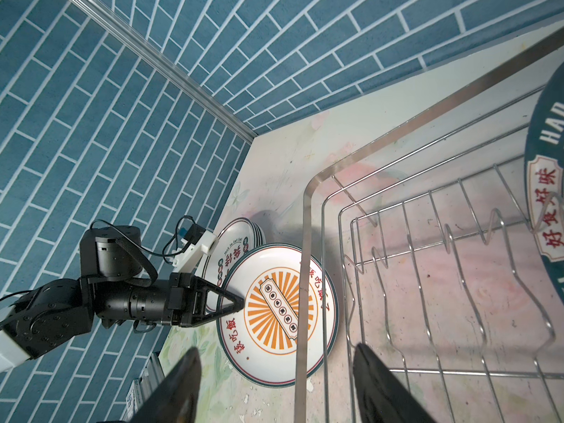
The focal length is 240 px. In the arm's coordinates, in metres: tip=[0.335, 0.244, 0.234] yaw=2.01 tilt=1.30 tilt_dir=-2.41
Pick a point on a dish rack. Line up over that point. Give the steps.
Dish rack: at (452, 304)
Spot straight below the gripper: (448, 401)
Error right in the picture ≈ 0.036 m
Error up in the picture ≈ 0.072 m
Picture right, in the arm's axes = (cos(yaw), sin(yaw)) = (cos(2.01), sin(2.01)) = (-0.425, 0.905)
Picture up, in the arm's axes = (-sin(yaw), cos(yaw)) = (-0.905, -0.425)
Move = error right · picture right + error up · picture up = 0.036 · (-0.425, 0.905) + 0.072 · (-0.905, -0.425) = (-0.080, 0.002) m
Goal = tip + move = (0.335, 0.244) + (-0.080, 0.002) = (0.255, 0.246) m
Distance to move = √((-0.080)² + 0.002²) = 0.080 m
Lined up already (within 0.02 m)? 0.080 ≥ 0.02, so no
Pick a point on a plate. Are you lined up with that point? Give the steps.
Plate: at (257, 332)
Spot straight below the gripper: (448, 401)
Error right in the picture ≈ -0.192 m
Error up in the picture ≈ 0.086 m
Picture right, in the arm's axes = (cos(yaw), sin(yaw)) = (cos(2.01), sin(2.01)) = (-0.425, 0.905)
Picture up, in the arm's axes = (-sin(yaw), cos(yaw)) = (-0.905, -0.425)
Move = error right · picture right + error up · picture up = -0.192 · (-0.425, 0.905) + 0.086 · (-0.905, -0.425) = (0.004, -0.210) m
Goal = tip + move = (0.335, 0.244) + (0.004, -0.210) = (0.339, 0.034) m
Distance to move = √(0.004² + (-0.210)²) = 0.210 m
Lined up (within 0.02 m)? 0.210 ≥ 0.02, so no
